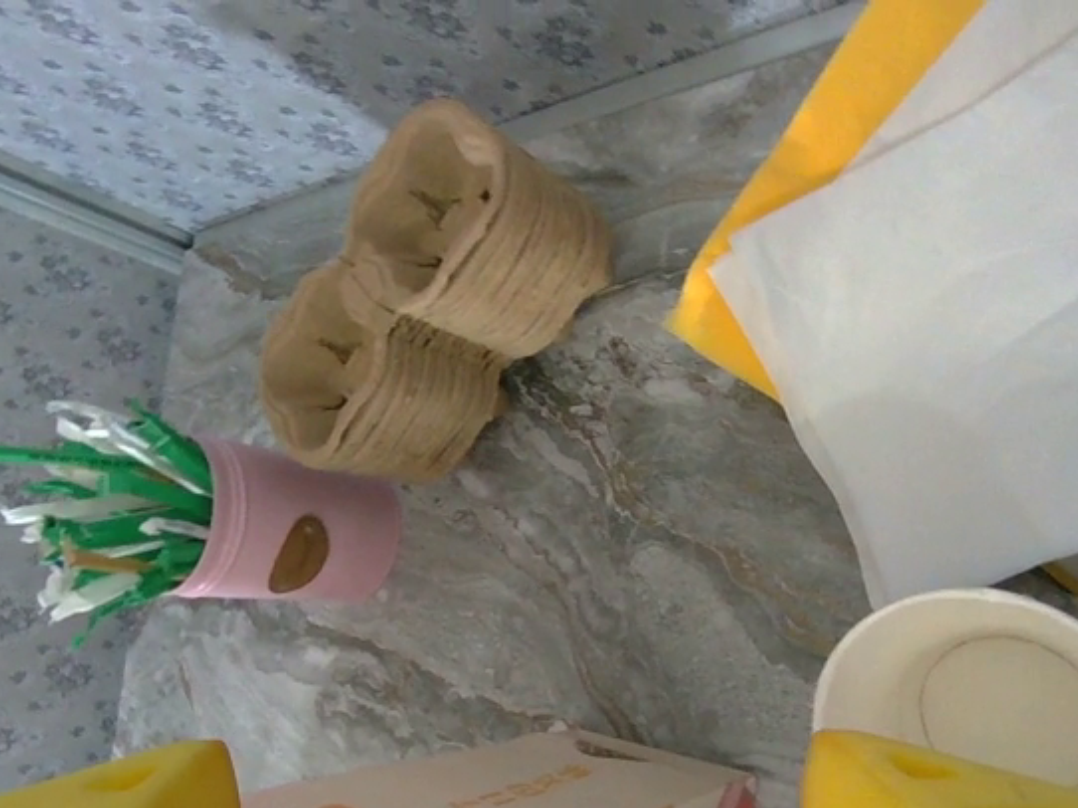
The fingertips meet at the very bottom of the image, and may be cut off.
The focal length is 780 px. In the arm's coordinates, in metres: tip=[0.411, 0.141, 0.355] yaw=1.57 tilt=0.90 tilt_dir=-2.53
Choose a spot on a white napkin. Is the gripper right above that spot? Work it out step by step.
White napkin: pixel (949, 323)
Where the gripper would land: (926, 701)
Gap right in the image ~ 0.030 m
Gap up in the image ~ 0.159 m
Image right, in the arm's axes = (cos(yaw), sin(yaw)) = (cos(1.57), sin(1.57)) = (0.001, 1.000)
Image up, in the arm's axes = (-sin(yaw), cos(yaw)) = (-1.000, 0.001)
Move = gap right * image right + gap up * image up = 0.030 * (0.001, 1.000) + 0.159 * (-1.000, 0.001) = (-0.159, 0.030) m
New position = tip + move = (0.411, 0.141) + (-0.159, 0.030) = (0.252, 0.171) m
Length of the move = sqrt((-0.159)**2 + 0.030**2) = 0.162 m
Lined up (within 0.02 m)? 0.162 >= 0.02, so no
